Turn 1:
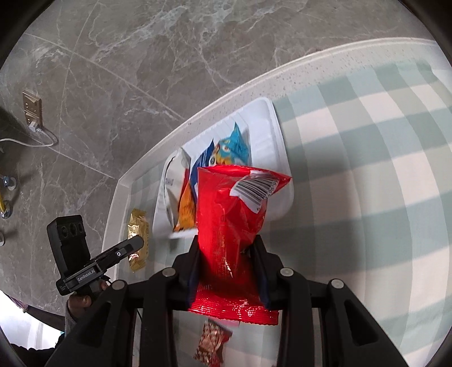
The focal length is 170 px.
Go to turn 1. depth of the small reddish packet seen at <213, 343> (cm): 16.5
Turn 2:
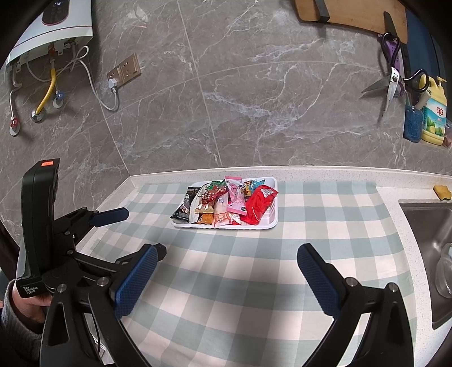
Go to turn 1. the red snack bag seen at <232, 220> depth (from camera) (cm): 10.2
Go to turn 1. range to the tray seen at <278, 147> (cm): 19.1
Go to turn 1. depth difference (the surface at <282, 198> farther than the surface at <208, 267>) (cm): 7.7
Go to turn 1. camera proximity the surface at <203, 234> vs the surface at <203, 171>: surface at <203, 234>
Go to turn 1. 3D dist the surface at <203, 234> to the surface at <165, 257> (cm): 25.6
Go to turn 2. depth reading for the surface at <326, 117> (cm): 36.6
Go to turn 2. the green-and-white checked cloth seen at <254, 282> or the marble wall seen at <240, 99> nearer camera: green-and-white checked cloth
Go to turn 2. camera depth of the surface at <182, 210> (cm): 45.8
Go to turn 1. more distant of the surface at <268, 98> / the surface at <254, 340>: surface at <268, 98>
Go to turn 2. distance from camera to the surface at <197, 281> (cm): 32.3
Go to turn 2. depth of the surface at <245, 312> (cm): 25.2
